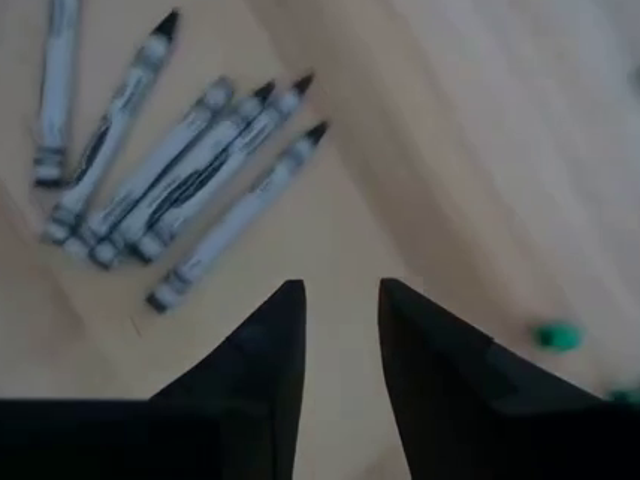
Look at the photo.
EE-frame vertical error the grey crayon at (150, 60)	Up: 5 centimetres
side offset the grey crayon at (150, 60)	Left: 6 centimetres
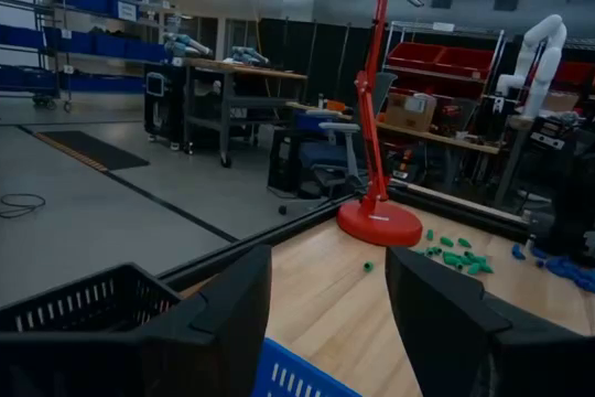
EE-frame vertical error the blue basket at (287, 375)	Down: 14 centimetres
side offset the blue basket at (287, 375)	Left: 2 centimetres
